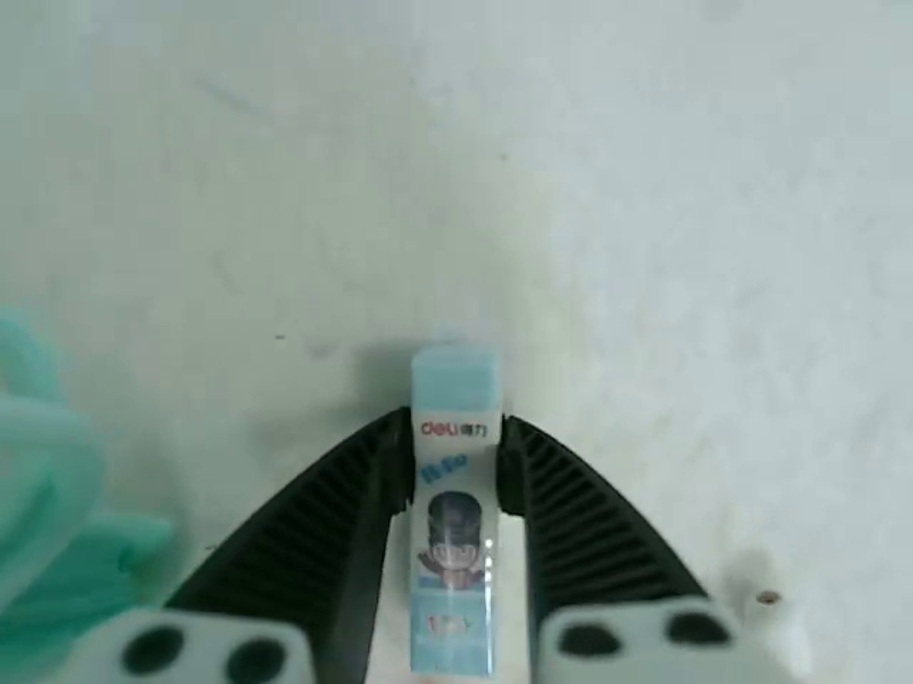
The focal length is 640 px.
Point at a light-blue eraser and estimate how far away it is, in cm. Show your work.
Position in the image: (454, 378)
Edges: (412, 378), (500, 378)
Size in pixels = 500 − 412 = 88 px
True size ≈ 1.8 cm
Distance from the camera = focal length × true size ÷ size in pixels = 640 × 1.8 ÷ 88 = 13.1 cm
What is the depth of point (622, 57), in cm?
14.8
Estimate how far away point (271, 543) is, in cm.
9.7
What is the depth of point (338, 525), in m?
0.10
